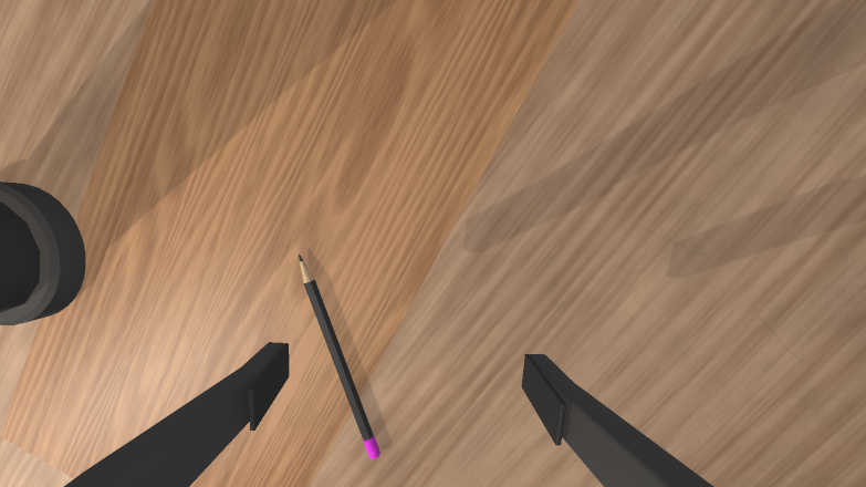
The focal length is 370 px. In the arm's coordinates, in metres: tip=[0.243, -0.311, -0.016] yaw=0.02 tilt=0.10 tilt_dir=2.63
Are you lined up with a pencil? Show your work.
Pencil: at (340, 362)
Going straight down, the gripper lands at: (414, 324)
Gap right in the image ≈ -0.043 m
Gap up in the image ≈ -0.024 m
Image right, in the arm's axes = (cos(yaw), sin(yaw)) = (cos(0.02), sin(0.02)) = (1.000, 0.020)
Image up, in the arm's axes = (-sin(yaw), cos(yaw)) = (-0.020, 1.000)
Move = gap right × image right + gap up × image up = -0.043 × (1.000, 0.020) + (-0.024) × (-0.020, 1.000) = (-0.043, -0.025) m
Goal = tip + move = (0.243, -0.311) + (-0.043, -0.025) = (0.200, -0.336) m
Distance to move = √((-0.043)² + (-0.025)²) = 0.050 m
Lined up (within 0.02 m)? 0.050 ≥ 0.02, so no
